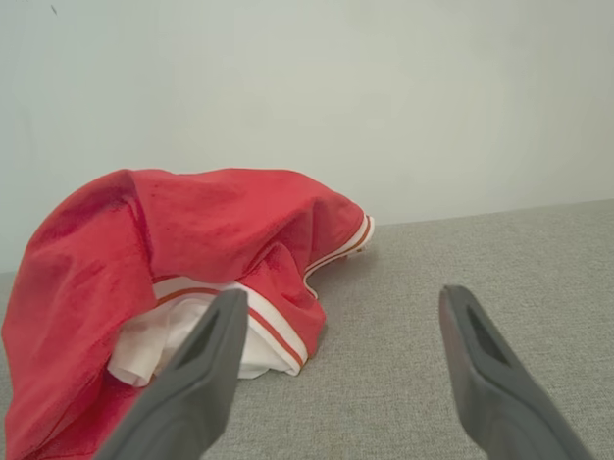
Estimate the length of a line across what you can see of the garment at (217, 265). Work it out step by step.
True size ~ 23.9 cm
Opposite edges: (8, 360), (355, 204)
Apparent size = sqrt((355 - 8)**2 + (360 - 204)**2) = 380 px
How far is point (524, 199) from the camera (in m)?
0.631
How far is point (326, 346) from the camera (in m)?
0.298
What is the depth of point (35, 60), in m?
0.550
